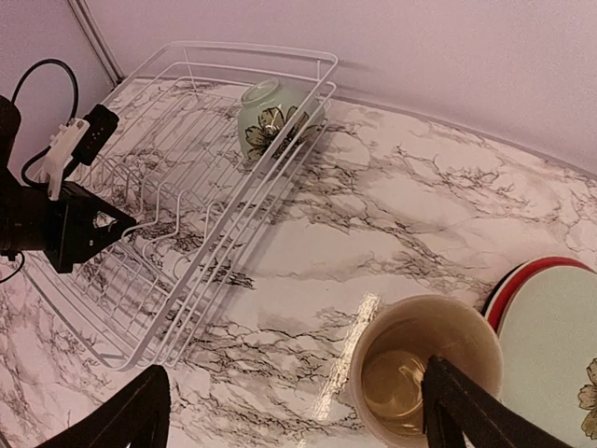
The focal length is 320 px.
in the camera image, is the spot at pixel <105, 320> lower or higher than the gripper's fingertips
Higher.
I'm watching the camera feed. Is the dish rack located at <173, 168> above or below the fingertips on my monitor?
Above.
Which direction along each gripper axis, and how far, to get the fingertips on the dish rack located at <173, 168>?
Left: 175mm, down: 41mm, forward: 384mm.
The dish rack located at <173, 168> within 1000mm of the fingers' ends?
Yes.
